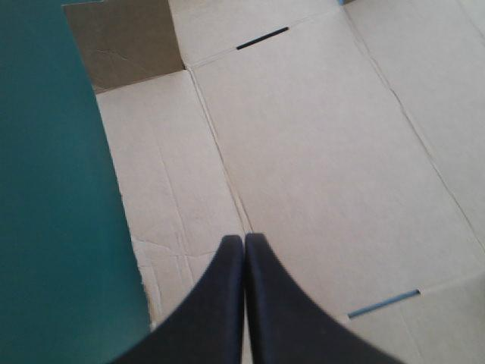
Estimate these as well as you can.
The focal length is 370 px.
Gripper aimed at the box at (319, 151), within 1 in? No
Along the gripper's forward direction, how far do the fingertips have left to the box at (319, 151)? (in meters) That'd be 0.230 m.
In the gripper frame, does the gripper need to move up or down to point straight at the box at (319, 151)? It's down.
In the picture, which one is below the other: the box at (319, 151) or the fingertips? In the picture, the fingertips are below the box at (319, 151).
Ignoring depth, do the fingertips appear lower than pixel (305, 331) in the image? No.
